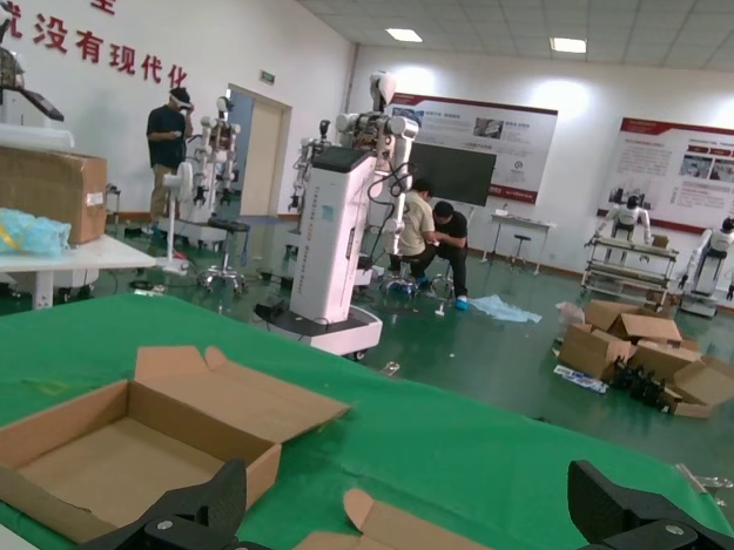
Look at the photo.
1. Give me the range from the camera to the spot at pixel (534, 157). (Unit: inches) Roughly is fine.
Measured from the camera, the spot at pixel (534, 157) is 282 inches away.
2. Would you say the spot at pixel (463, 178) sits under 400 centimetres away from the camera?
No.
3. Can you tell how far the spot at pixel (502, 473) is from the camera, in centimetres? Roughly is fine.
Seen from the camera, the spot at pixel (502, 473) lies at a depth of 64 centimetres.
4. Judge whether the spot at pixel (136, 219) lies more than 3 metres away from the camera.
Yes.
